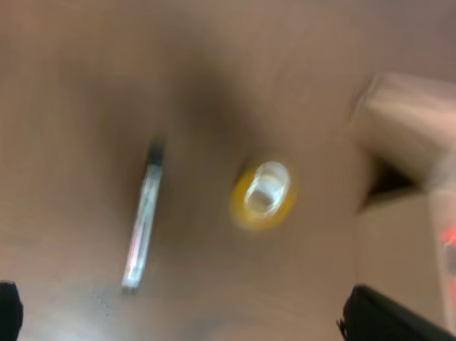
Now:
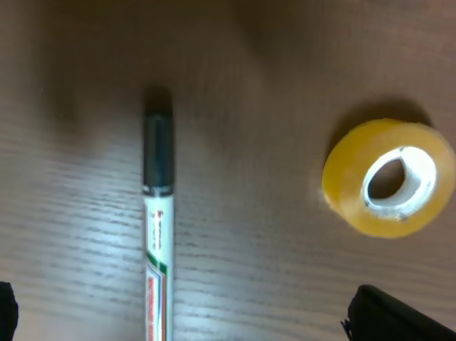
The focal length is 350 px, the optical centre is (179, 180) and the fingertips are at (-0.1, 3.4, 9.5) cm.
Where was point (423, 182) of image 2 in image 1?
[277, 194]
